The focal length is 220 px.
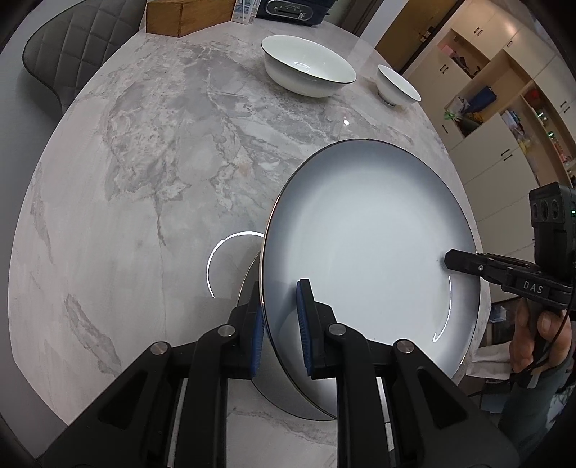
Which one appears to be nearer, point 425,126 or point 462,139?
point 425,126

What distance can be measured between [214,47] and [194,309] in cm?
43.0

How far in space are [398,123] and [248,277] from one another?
409mm

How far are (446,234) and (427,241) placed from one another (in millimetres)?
27

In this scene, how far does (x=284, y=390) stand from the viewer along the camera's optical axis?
161mm

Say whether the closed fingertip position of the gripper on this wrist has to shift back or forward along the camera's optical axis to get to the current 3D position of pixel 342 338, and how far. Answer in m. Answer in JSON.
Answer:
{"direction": "back", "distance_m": 0.060}

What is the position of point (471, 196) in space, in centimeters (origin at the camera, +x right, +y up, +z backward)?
(215.7, 40.9, -181.7)

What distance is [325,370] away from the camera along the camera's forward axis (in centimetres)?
6.4

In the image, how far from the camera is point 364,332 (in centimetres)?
13.7

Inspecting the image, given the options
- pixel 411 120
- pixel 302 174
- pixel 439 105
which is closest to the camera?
pixel 302 174

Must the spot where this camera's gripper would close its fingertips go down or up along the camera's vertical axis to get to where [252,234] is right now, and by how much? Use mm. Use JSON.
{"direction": "up", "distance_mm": 33}

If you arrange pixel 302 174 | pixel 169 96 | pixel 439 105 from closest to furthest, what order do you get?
pixel 302 174 → pixel 169 96 → pixel 439 105

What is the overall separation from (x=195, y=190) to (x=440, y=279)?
24.6 cm

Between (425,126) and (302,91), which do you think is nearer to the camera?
(302,91)

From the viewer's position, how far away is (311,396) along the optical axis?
98mm

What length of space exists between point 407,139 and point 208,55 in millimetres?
397

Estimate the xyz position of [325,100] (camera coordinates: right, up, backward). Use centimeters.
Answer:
(7.2, 21.3, -31.1)

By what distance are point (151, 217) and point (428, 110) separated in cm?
338.6

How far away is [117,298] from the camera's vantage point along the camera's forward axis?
0.147 metres

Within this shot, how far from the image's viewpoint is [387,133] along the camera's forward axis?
33.3 centimetres

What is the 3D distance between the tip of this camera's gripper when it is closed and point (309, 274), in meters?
0.021

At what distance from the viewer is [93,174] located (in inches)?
6.66

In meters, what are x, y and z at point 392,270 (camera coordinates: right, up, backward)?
(0.087, -0.030, -0.157)

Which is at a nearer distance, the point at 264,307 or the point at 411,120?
the point at 264,307

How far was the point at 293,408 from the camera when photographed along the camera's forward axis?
0.156 m

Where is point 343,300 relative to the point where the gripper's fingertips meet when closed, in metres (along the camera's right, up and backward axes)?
(0.042, -0.010, -0.010)

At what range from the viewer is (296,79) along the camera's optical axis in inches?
9.82
